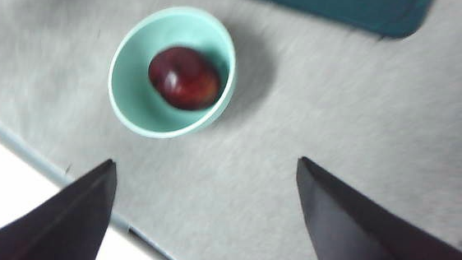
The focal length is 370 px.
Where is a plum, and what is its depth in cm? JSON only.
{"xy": [181, 74], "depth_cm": 31.6}
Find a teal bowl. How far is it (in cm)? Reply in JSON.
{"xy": [185, 26], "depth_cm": 35.2}
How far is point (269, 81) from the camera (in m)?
0.35
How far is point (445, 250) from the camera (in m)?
0.07
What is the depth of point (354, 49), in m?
0.33
